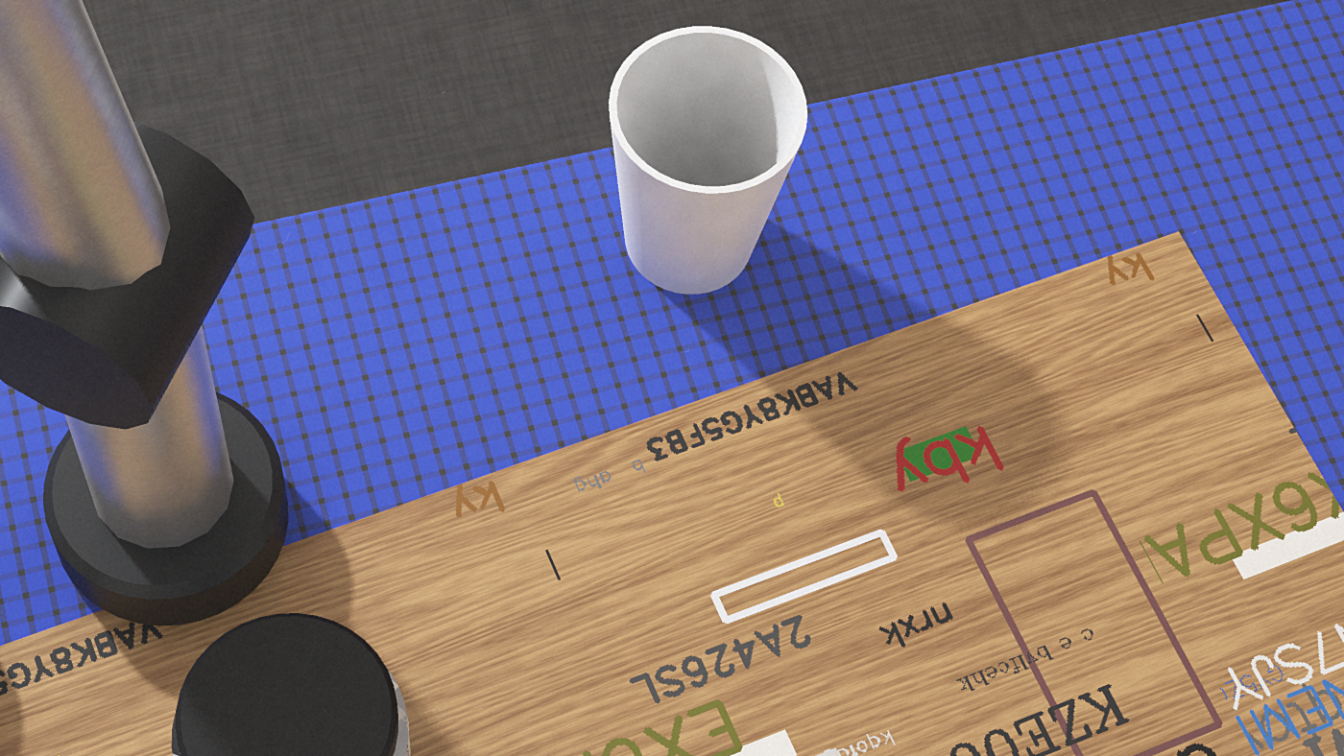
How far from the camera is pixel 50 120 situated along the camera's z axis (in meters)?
0.69

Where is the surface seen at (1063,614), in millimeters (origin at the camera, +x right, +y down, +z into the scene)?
(156, 94, 984)

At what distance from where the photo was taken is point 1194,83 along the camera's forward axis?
43.61 inches

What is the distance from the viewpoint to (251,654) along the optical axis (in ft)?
2.73

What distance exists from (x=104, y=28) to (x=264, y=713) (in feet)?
3.79

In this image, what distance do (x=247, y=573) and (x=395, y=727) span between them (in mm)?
143

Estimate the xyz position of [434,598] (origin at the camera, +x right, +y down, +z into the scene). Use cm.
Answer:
(-9.3, 8.6, 96.8)

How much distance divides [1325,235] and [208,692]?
53.2 centimetres

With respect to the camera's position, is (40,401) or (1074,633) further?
(1074,633)

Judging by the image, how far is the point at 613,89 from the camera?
3.163 feet

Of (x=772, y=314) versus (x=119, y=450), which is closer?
(x=119, y=450)

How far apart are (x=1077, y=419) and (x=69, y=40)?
49.1 cm

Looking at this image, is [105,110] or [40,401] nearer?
[105,110]

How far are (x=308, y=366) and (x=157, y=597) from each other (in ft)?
0.42

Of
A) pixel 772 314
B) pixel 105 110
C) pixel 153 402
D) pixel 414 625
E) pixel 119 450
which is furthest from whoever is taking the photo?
pixel 772 314

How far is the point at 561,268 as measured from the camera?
1041mm

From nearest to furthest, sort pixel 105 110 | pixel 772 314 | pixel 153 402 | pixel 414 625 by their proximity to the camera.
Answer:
pixel 105 110, pixel 153 402, pixel 414 625, pixel 772 314

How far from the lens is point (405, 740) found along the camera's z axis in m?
0.84

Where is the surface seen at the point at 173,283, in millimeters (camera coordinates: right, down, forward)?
(-157, -30, 777)

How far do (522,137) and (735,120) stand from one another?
2.796 ft

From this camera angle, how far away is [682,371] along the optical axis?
3.355 ft

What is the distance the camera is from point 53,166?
707mm

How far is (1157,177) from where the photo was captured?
108.3 cm
